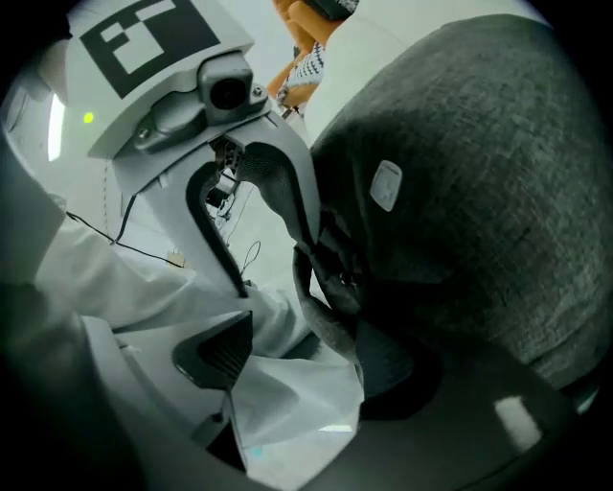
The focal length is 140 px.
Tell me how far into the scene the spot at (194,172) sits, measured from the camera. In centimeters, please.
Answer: 8.0 centimeters.
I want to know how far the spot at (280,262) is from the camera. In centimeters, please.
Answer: 64.4 centimeters.
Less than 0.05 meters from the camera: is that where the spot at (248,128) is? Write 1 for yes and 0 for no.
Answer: 0
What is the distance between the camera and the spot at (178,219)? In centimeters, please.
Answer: 7.8 centimeters.
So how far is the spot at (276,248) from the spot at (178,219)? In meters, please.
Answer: 0.637 meters.
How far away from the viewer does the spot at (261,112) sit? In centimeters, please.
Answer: 9.2 centimeters.
